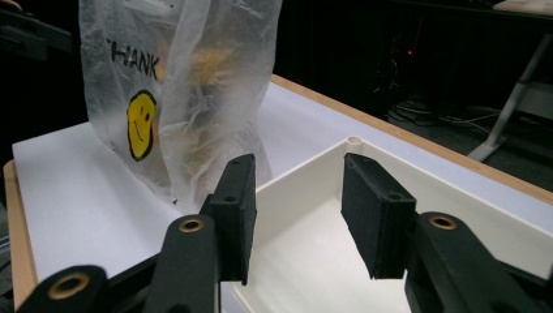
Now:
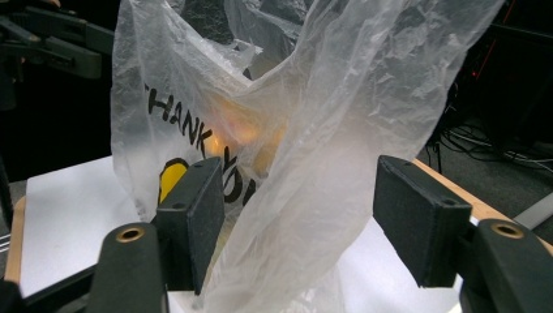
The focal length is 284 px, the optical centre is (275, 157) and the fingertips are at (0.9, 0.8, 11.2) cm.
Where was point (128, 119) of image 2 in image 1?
[97, 69]
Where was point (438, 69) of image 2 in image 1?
out of view
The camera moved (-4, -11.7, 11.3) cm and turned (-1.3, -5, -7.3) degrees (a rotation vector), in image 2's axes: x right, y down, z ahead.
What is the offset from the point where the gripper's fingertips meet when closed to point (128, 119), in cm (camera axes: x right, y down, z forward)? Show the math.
Same point in image 1: (97, 69)
Lens distortion: small
Without the rotation = (97, 69) rotated by (1.3, 5, 7.3) degrees = (141, 47)
Shift in y = 47 - 119 = -72 px
Pixels from centre = 47 - 157 = -110 px
Depth = (focal length · move down - pixels from centre · move ahead) / shift = (284 · (-11.7) - (-110) · 11.3) / (-72) = (-3322.8 - (-1243)) / (-72) = -2079.8 / (-72) = 28.9 cm
Right of the camera = (x - centre x) · depth / focal length = (128 - 275) · 28.9 / 284 = -15.0 cm
Down from the camera = (y - centre y) · depth / focal length = (119 - 157) · 28.9 / 284 = -3.9 cm
From the fingertips = (right, down, depth) - fingertips = (-15.0, -3.9, 28.9) - (0.9, 0.8, 11.2) = (-15.9, -4.7, 17.7) cm
Would closing now pinch that exact spot? no
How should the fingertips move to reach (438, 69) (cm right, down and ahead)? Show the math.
Same point in image 1: out of view, so can't triangulate
Estimated depth ≈ 13.0 cm
Right of the camera ≈ 7.6 cm
Down from the camera ≈ -4.1 cm
From the fingertips = (right, down, depth) - fingertips = (7.6, -4.1, 13.0) - (0.9, 0.8, 11.2) = (6.7, -4.9, 1.8) cm
Would closing now pinch that exact spot? no
